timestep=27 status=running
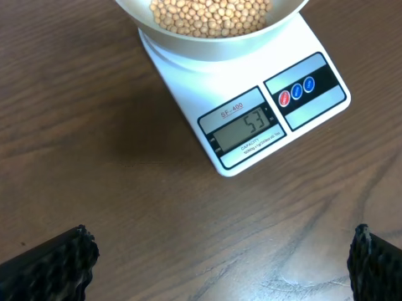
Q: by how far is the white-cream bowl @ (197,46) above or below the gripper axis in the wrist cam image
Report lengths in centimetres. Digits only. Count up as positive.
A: +5.5
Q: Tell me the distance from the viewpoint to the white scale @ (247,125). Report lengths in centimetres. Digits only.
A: 25.4
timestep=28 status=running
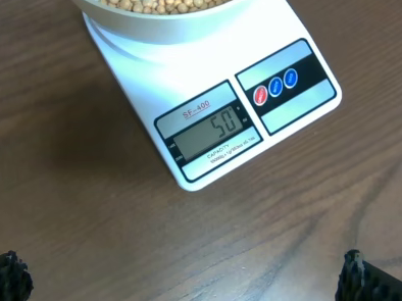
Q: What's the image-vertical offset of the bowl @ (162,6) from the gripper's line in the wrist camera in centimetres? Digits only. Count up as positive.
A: +6.7
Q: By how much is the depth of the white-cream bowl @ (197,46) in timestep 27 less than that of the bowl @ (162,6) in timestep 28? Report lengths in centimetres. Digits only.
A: 4.8
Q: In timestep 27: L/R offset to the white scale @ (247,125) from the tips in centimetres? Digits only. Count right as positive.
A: +2.1
